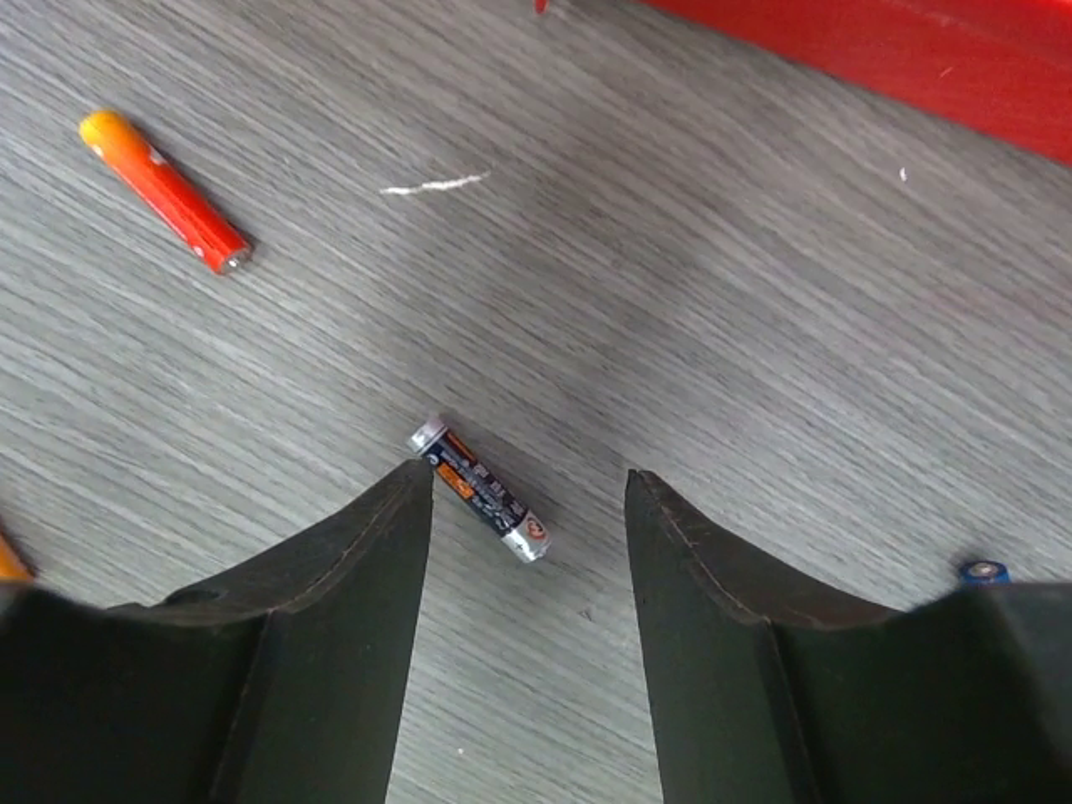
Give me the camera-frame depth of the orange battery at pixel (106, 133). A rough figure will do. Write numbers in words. One hundred forty-five millimetres.
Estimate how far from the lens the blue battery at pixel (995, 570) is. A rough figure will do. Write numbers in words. One hundred sixty-three millimetres.
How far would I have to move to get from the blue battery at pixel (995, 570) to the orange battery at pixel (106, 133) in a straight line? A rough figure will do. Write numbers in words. Two hundred thirty-six millimetres.
